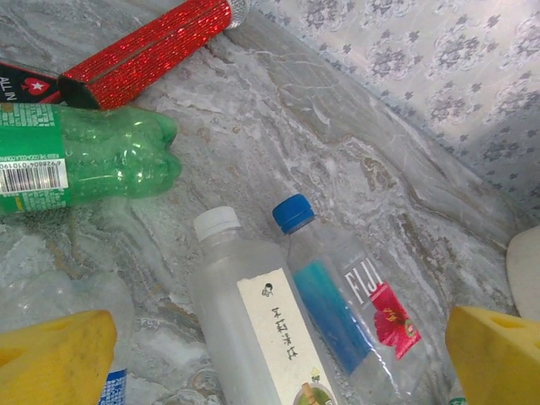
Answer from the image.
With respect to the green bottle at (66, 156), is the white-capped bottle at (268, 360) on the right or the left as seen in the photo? right
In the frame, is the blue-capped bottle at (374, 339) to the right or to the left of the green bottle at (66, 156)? right
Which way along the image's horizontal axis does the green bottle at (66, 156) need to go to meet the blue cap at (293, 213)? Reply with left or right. right
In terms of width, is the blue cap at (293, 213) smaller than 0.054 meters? yes
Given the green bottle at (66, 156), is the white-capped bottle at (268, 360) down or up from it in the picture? down
